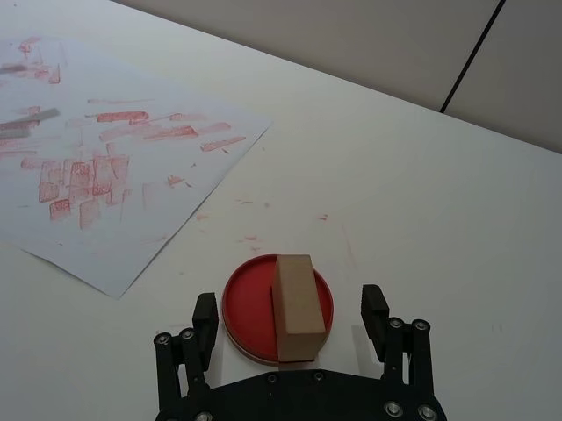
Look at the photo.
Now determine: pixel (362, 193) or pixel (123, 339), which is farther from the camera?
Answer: pixel (362, 193)
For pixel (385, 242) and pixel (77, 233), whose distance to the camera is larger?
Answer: pixel (385, 242)
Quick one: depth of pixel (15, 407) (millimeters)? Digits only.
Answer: 171
